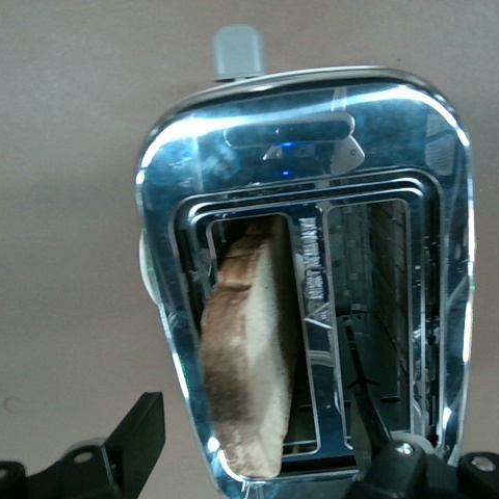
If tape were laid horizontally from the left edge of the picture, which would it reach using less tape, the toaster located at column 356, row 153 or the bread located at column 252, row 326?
The bread.
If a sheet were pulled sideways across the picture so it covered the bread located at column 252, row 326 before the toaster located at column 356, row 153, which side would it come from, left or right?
Left.
